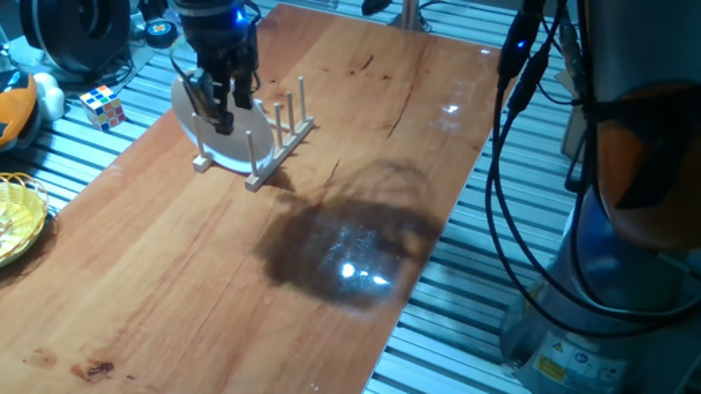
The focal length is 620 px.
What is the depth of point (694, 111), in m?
0.448
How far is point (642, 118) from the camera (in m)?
0.468
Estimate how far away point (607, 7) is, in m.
0.463
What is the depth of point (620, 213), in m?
0.507
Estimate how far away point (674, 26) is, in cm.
43.5
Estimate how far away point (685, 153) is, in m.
0.459
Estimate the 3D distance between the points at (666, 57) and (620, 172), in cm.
9.1
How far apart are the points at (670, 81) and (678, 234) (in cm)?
11.8
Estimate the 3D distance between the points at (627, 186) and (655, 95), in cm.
7.3
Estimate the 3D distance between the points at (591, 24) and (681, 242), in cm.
18.5
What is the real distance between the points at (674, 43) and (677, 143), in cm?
7.2
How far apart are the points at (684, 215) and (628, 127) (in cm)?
7.9
